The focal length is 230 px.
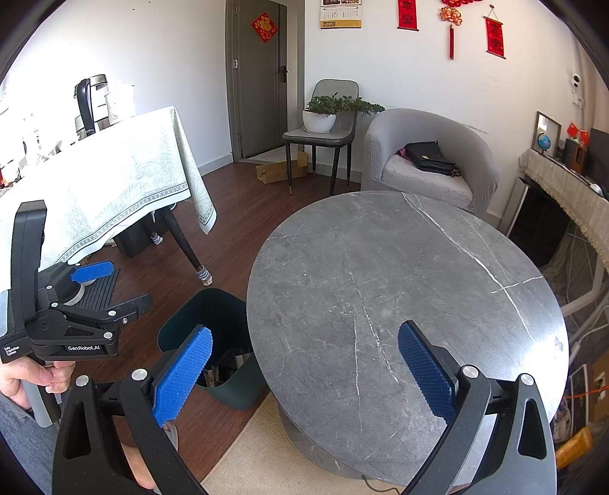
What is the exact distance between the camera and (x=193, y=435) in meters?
0.477

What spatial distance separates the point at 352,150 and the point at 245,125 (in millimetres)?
1287

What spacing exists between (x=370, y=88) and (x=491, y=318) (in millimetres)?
1684

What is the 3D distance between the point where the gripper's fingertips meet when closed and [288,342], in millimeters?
82

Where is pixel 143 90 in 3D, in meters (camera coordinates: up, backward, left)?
(1.293, -1.142, 1.250)

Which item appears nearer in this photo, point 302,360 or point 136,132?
point 302,360

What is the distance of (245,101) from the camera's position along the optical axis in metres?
2.011

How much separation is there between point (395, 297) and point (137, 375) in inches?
9.40

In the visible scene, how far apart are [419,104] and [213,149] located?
1.896m

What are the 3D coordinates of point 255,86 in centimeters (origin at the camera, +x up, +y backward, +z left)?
(185.0, -201.4, 52.2)

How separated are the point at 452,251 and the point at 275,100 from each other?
279.5 centimetres

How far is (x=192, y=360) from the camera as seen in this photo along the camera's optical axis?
8.6 cm

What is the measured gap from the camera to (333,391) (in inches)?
6.44

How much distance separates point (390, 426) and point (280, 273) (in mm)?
197

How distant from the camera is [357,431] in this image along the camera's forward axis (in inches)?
5.34

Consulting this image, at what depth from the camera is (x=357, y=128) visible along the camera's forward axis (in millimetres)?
1497

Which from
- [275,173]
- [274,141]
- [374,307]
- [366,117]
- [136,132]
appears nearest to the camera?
[374,307]

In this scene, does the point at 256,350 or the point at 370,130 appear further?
the point at 370,130

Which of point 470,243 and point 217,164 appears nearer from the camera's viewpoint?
point 470,243

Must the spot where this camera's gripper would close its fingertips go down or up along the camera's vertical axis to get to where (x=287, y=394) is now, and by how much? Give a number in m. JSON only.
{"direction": "down", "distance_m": 0.072}

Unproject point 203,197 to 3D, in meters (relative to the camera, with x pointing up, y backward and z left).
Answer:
(0.185, -0.673, 0.317)

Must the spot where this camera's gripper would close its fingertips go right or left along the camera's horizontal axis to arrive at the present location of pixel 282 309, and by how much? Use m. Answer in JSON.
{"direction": "left", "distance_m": 0.022}

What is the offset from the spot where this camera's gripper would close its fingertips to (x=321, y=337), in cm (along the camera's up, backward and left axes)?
(-3.7, -7.5, -1.5)

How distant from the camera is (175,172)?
1.853 ft

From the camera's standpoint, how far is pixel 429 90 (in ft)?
3.594

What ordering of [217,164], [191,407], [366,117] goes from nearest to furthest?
[191,407] < [366,117] < [217,164]

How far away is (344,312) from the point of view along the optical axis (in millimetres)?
226
